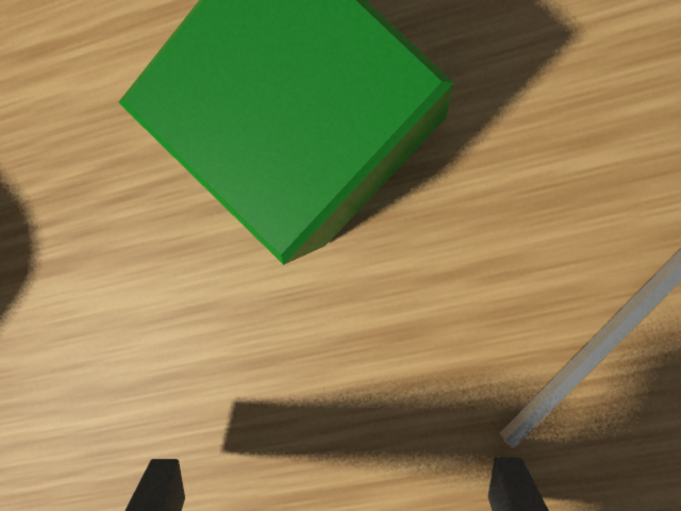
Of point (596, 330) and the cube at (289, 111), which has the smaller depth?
the cube at (289, 111)

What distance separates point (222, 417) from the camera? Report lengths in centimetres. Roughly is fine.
roughly 15 cm

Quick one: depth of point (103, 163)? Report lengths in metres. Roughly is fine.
roughly 0.15 m

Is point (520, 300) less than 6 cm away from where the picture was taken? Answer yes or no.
no

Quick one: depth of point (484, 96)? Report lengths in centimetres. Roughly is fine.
roughly 13 cm

